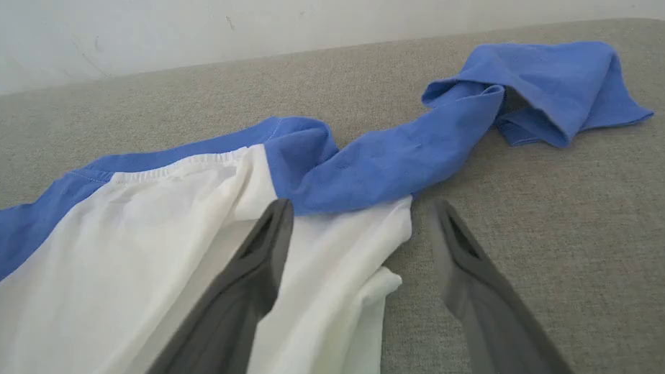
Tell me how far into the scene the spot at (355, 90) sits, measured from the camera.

316 millimeters.

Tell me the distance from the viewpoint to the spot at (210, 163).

267 millimeters.

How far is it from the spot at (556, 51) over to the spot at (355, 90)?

163 millimeters.

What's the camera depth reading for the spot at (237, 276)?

83 millimeters.

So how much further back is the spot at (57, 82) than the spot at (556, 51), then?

390 millimeters.

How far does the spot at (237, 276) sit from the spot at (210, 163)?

199 millimeters.

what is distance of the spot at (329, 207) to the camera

208 millimeters.

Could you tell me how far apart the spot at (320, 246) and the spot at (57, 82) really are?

683 millimeters.

